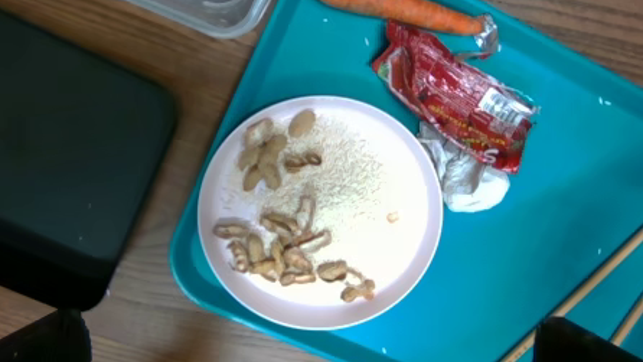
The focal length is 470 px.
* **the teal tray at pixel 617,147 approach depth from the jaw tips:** 27.6 centimetres.
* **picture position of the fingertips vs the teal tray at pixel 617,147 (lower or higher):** Lower.
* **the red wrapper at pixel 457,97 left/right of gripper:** Right.
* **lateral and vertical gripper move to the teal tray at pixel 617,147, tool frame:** 24.7 centimetres right / 7.7 centimetres down.
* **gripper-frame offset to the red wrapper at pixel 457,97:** 10.7 centimetres right / 3.2 centimetres down / 26.4 centimetres forward.
